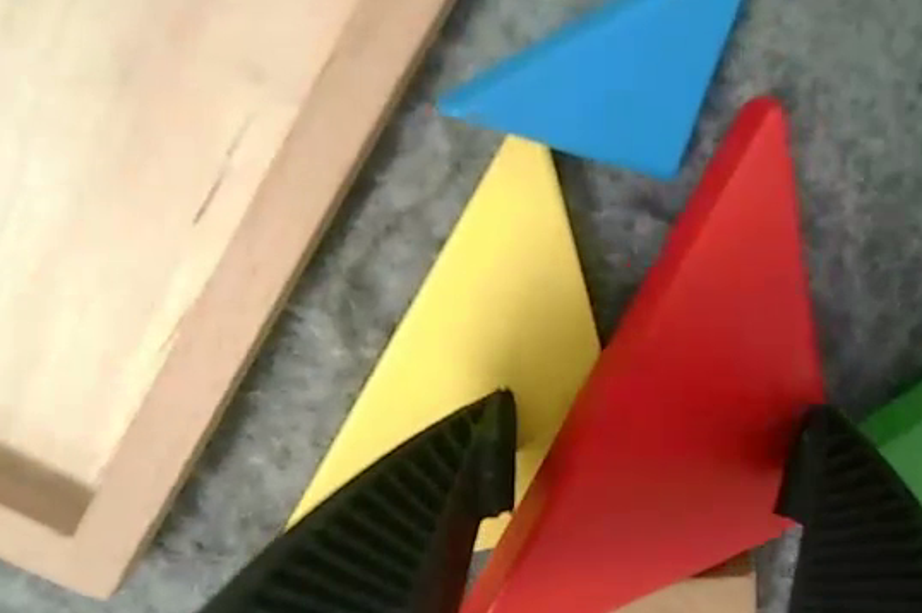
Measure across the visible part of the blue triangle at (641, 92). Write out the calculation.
Physical size ~ 2.3 cm
Edge pixels: (595, 10), (680, 161)
Size in the image = sqrt((680 - 595)**2 + (161 - 10)**2) = 173 px
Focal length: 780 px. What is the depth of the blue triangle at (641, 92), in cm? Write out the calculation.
Distance = focal length * physical size / size in the image = 780 * 2.3 / 173 = 10.4 cm
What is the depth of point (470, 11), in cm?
11.0
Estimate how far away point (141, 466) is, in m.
0.124
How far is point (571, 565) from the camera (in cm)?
11.9
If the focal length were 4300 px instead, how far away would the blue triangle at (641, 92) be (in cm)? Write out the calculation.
Distance = focal length * physical size / size in the image = 4300 * 2.3 / 173 = 57.2 cm
